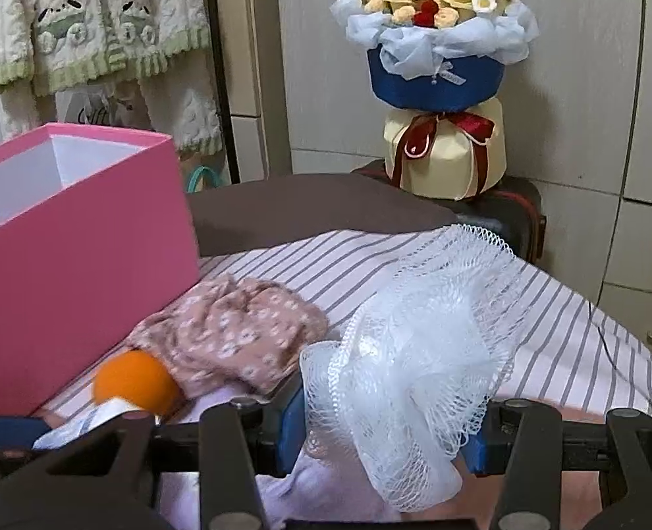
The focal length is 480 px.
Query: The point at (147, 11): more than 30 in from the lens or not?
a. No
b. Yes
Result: b
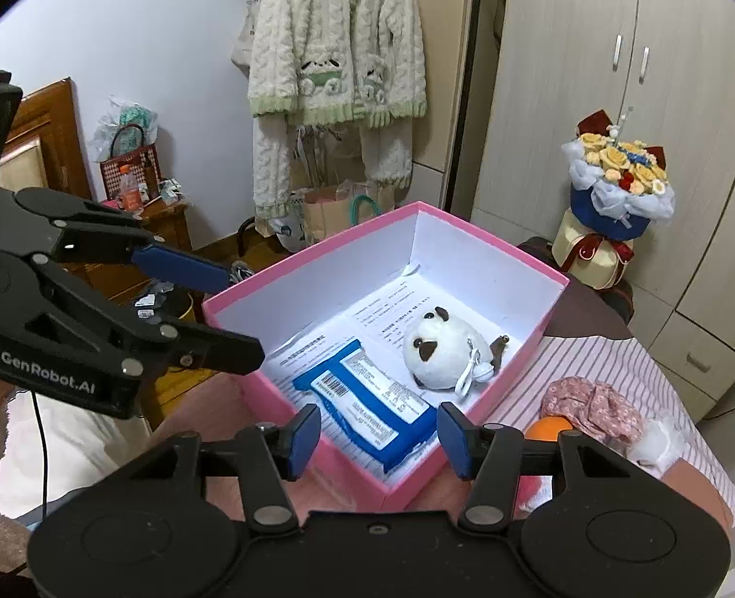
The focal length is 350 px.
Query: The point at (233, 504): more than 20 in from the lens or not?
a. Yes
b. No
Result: b
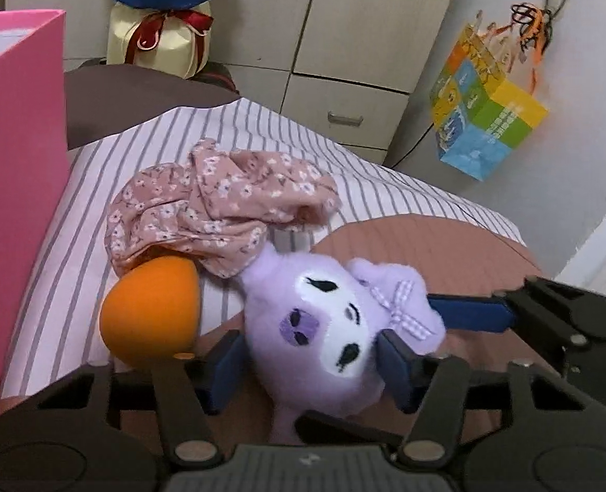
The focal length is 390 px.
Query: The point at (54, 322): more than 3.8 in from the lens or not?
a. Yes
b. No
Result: a
